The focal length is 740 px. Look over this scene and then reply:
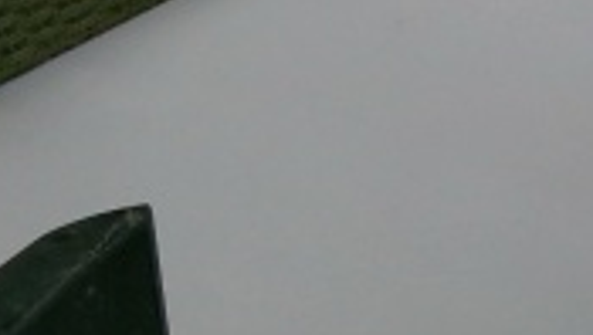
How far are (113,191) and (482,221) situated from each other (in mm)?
182

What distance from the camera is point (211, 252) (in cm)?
32.6

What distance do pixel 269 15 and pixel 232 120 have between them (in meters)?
0.123

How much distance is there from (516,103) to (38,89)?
289mm

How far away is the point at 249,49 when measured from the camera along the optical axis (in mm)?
469

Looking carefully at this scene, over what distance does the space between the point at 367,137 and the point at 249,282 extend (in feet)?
0.334

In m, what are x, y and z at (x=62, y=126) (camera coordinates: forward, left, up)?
(0.441, 0.124, 0.022)

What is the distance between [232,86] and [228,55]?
0.120 ft

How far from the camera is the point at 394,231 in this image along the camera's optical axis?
30.7 cm

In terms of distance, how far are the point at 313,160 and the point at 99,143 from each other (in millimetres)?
123

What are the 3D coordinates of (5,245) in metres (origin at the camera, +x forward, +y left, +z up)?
(0.365, 0.127, -0.035)

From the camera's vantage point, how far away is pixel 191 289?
311mm

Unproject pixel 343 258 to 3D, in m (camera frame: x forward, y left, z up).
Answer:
(0.303, -0.020, -0.037)

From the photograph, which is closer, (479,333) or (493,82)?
(479,333)

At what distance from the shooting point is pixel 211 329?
0.953ft

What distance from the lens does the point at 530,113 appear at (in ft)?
1.148

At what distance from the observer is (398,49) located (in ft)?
1.407

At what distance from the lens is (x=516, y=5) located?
440 millimetres

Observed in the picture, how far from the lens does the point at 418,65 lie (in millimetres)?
408
